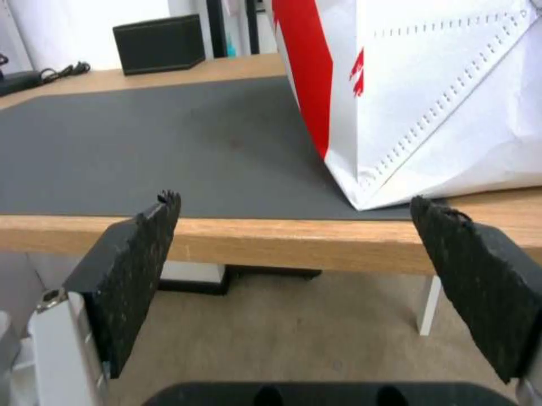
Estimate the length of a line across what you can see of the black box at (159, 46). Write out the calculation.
True size ≈ 22.5 cm
Edges: (118, 52), (202, 40)
Apparent size = √((202 − 118)² + (52 − 40)²) = 85 px
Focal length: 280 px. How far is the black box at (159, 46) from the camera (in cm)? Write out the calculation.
Distance from the camera = focal length × true size ÷ apparent size = 280 × 22.5 ÷ 85 = 74.1 cm
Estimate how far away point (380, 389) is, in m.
0.05
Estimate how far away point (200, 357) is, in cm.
103.7
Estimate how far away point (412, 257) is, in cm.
20.8
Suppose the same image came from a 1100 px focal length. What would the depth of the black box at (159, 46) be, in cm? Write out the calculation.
Distance from the camera = focal length × true size ÷ apparent size = 1100 × 22.5 ÷ 85 = 291.2 cm
